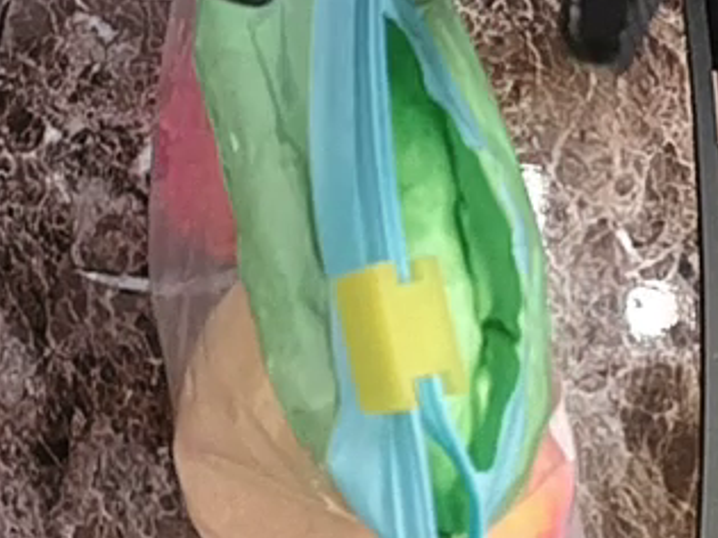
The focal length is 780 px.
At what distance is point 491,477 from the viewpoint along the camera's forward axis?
0.082m

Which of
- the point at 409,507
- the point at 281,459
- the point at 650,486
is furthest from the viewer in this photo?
the point at 650,486

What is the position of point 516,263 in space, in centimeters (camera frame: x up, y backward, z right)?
(0.1, -8.7, 1.8)

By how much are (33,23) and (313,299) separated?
0.591ft

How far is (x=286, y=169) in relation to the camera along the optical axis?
9.1 cm

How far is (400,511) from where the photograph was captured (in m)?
0.077

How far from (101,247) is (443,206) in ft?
0.476

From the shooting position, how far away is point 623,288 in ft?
0.734

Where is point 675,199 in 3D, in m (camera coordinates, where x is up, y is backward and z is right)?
(0.021, -0.234, 0.101)

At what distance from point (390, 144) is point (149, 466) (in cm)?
14.2

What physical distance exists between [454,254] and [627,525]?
0.515ft

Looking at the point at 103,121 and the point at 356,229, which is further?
the point at 103,121

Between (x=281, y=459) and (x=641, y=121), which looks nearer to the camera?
(x=281, y=459)

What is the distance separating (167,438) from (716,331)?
0.163m

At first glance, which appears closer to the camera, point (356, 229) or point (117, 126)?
point (356, 229)

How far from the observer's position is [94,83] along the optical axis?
0.217 meters

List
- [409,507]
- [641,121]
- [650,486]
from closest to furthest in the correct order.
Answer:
[409,507] < [650,486] < [641,121]

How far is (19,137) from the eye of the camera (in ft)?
0.688

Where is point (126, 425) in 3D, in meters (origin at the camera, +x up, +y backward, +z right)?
(-0.041, -0.195, -0.060)

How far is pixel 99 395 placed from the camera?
0.642ft

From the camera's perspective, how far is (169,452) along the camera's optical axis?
195 millimetres

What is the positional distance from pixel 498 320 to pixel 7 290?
0.158 m

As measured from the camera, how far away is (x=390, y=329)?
7.7 centimetres
